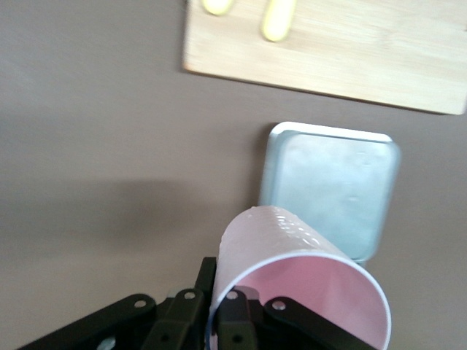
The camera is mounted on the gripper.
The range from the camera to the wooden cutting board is 303 millimeters.
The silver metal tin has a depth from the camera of 295 millimeters.
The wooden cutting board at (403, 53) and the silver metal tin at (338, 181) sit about 158 millimeters from each other.
